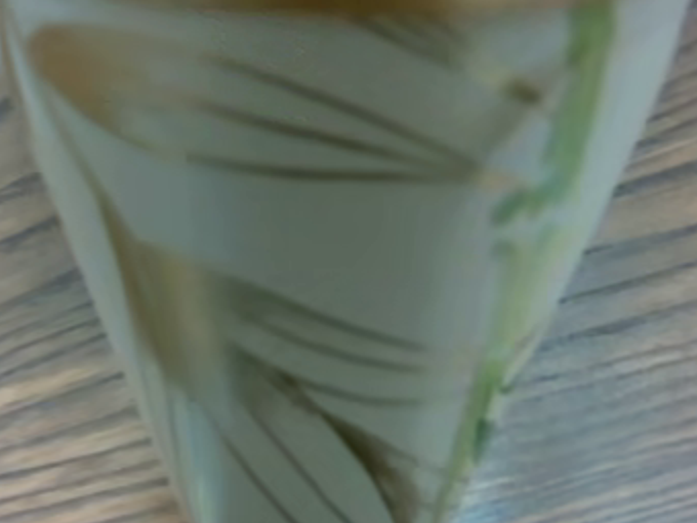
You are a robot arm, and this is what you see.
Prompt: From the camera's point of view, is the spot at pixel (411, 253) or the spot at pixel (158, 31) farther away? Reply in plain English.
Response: the spot at pixel (411, 253)

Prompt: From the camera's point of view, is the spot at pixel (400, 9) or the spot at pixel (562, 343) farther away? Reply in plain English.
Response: the spot at pixel (562, 343)

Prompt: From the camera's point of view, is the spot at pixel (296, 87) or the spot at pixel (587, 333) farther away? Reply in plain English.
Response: the spot at pixel (587, 333)

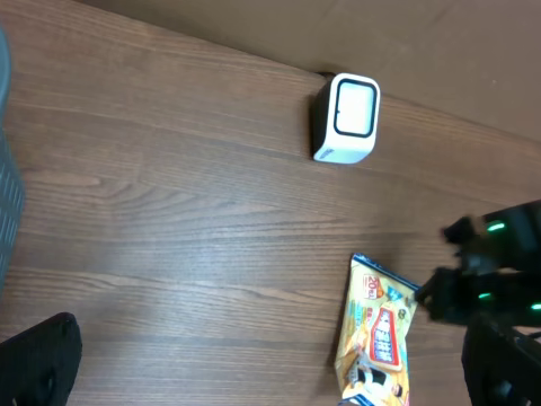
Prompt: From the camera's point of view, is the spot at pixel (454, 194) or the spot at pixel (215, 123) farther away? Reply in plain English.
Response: the spot at pixel (454, 194)

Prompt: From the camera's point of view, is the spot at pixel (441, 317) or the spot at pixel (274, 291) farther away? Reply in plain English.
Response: the spot at pixel (274, 291)

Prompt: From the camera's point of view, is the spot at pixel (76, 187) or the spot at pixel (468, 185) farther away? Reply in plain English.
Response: the spot at pixel (468, 185)

